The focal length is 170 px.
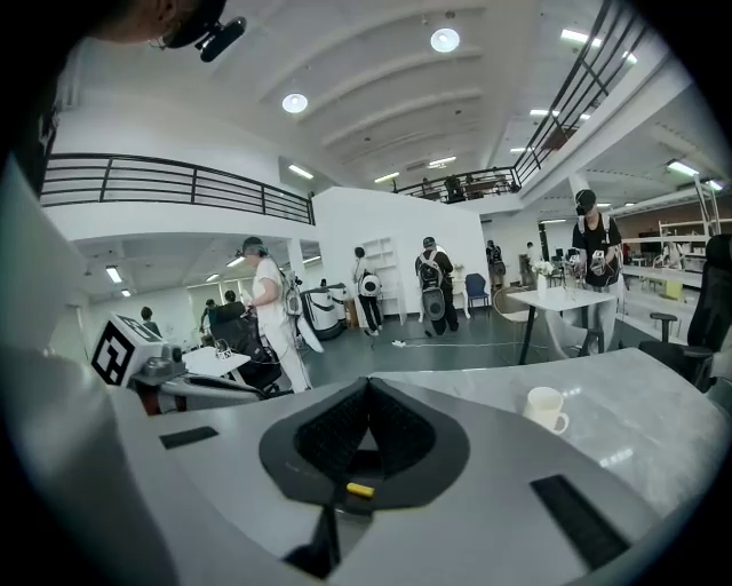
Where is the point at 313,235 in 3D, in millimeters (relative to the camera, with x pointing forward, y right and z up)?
(4475, -1505, 1592)

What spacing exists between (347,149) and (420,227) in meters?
5.007

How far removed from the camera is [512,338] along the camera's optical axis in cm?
197.1

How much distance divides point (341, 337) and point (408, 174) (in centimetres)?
782.5

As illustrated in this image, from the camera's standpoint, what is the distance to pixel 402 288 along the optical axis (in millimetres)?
3856

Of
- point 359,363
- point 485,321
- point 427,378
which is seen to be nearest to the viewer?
point 427,378

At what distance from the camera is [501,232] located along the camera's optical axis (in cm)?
468.8

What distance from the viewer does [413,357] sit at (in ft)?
7.214

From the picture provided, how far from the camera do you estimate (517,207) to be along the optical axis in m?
3.726

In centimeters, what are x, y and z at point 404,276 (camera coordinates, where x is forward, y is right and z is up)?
(381.6, 78.8, 38.3)

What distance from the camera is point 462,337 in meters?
2.459

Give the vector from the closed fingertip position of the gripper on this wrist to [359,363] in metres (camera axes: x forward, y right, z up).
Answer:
(2.206, -0.124, -0.921)

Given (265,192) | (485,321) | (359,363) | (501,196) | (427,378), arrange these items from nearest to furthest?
(427,378) → (359,363) → (485,321) → (265,192) → (501,196)

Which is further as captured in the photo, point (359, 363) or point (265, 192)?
point (265, 192)

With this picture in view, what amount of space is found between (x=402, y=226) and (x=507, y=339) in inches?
116.70

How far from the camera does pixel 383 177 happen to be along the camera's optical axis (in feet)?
23.869

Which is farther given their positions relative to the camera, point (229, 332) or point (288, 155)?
point (288, 155)

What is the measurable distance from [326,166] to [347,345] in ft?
20.590

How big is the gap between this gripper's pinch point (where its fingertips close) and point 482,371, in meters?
0.654

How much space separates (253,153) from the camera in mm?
3006

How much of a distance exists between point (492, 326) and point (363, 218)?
3539 mm

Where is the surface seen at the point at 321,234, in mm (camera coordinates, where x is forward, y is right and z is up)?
(4441, -1270, 1602)

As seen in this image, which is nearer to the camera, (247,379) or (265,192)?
(247,379)

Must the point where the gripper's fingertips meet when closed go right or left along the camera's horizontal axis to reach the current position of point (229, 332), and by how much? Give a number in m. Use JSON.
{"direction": "left", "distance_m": 1.448}

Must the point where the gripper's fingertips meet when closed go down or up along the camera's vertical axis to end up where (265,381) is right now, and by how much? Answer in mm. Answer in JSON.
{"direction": "down", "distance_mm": 798}

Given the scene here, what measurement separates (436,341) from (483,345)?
2.261ft

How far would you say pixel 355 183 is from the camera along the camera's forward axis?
23.317ft
